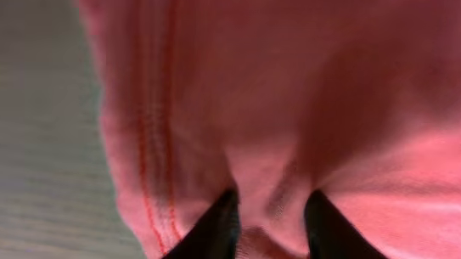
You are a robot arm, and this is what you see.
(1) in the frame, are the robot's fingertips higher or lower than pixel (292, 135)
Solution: lower
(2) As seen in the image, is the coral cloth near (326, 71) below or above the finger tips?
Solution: above
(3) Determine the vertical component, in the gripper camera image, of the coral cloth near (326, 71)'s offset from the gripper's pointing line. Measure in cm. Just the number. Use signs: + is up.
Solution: 4.4
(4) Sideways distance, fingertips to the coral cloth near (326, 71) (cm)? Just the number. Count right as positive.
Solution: 1.8
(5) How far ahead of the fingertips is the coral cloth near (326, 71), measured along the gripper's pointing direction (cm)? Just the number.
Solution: 1.1
